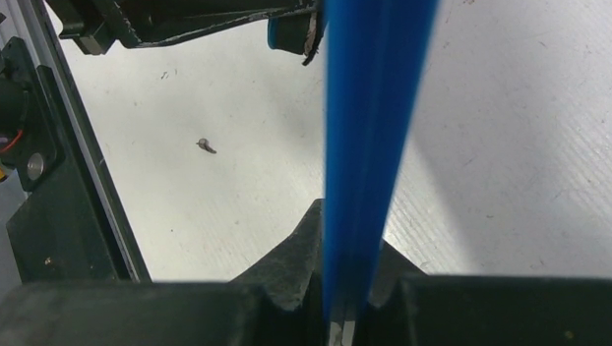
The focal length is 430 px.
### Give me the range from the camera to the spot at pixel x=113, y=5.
~17.3 cm

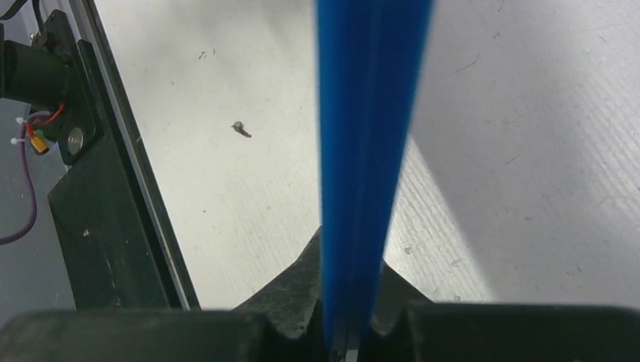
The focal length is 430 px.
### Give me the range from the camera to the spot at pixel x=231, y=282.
~36.7 cm

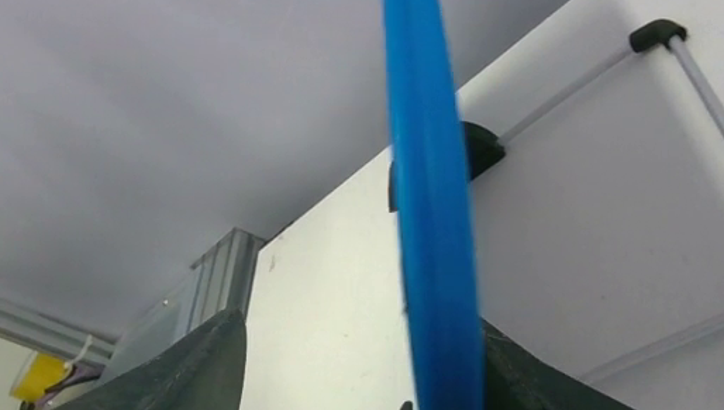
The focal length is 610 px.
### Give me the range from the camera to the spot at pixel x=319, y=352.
~38.5 cm

